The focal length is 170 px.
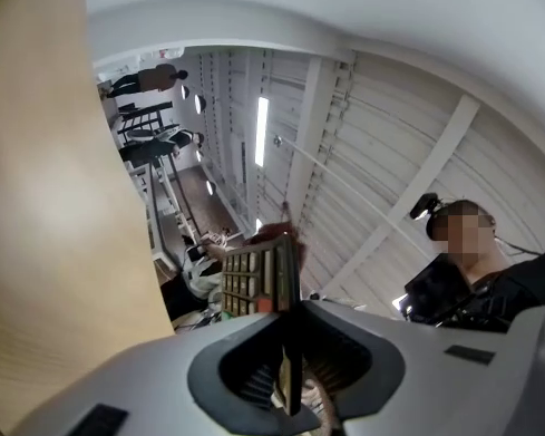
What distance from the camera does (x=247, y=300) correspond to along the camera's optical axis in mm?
125

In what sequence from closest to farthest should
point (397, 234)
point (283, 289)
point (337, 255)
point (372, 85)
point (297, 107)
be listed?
point (283, 289) → point (372, 85) → point (397, 234) → point (297, 107) → point (337, 255)

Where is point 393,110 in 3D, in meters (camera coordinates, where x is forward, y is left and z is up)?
(1.354, -1.270, 1.165)

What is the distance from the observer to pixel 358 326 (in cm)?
6.5

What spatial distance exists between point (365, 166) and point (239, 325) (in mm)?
2378

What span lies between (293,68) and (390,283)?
12.375 ft

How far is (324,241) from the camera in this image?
331.9cm

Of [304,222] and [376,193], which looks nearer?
[376,193]

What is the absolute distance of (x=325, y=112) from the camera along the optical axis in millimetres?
2030

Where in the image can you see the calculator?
[252,277]

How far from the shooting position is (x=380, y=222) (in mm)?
2068

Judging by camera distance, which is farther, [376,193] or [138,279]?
[376,193]

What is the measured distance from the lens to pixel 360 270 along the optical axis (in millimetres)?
2664

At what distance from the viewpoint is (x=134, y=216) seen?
56.2 centimetres

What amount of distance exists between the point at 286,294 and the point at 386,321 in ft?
0.19

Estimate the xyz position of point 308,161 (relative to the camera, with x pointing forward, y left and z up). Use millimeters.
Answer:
(2624, -573, 933)

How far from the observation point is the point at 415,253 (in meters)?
1.71

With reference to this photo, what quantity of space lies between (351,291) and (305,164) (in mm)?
2670
